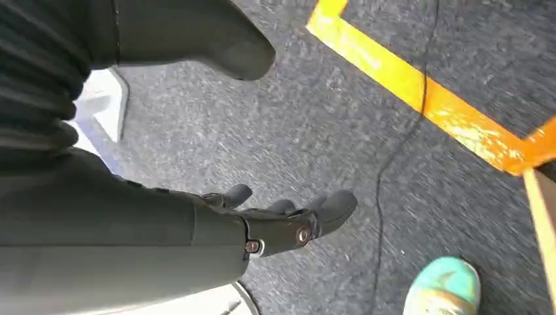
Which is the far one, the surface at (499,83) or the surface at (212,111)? surface at (212,111)
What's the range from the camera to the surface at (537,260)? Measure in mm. 503
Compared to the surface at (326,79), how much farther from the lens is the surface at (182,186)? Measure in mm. 471
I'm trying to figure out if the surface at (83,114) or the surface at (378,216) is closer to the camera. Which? surface at (378,216)
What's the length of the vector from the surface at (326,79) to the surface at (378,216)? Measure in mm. 338
